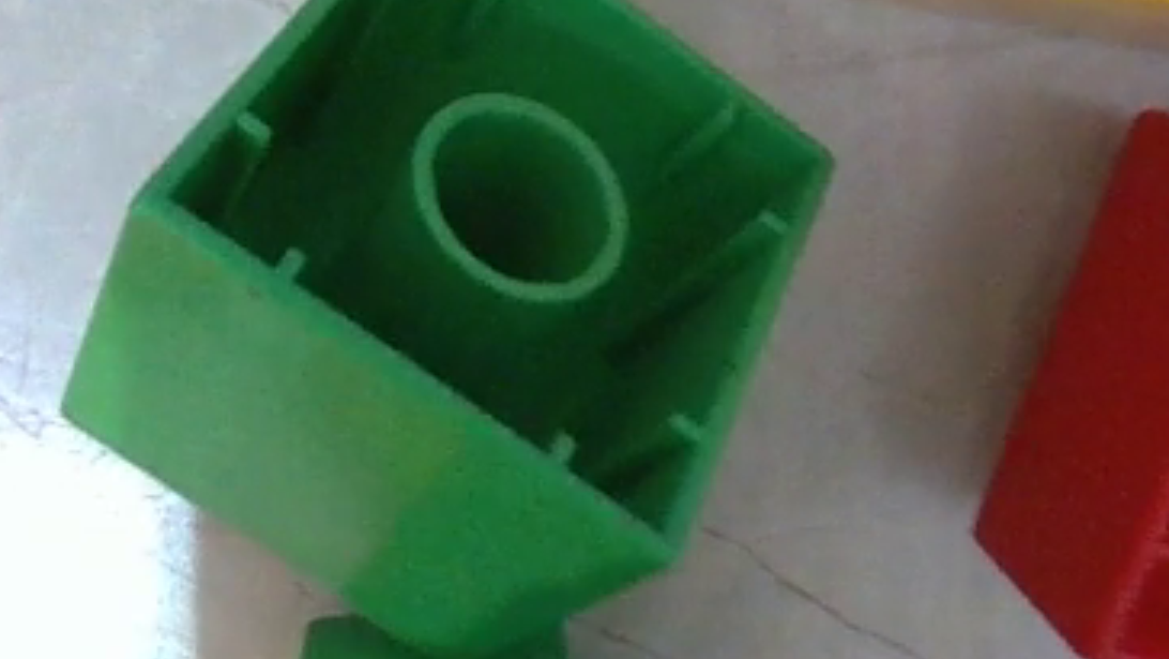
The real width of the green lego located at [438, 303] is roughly 3.3 cm.
